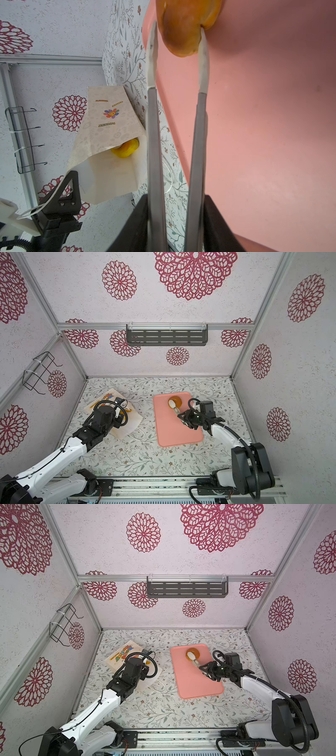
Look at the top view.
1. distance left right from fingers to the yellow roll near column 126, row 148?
Left 15.3 cm
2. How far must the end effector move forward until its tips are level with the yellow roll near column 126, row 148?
30.3 cm
